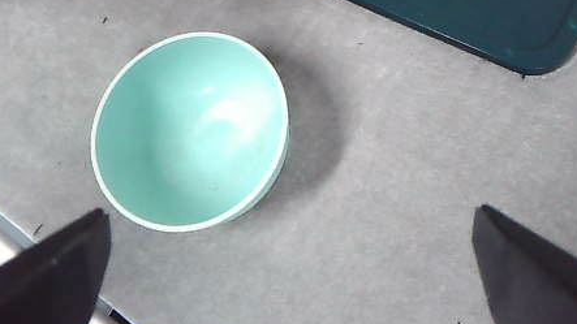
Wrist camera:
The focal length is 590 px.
How far to the left or right of where the gripper is pointing is the bowl at pixel (190, 122) in millimeters?
left by 69 mm
What distance along the pointing axis separates the jaws from the bowl at pixel (190, 122) in millimeters?
258 mm
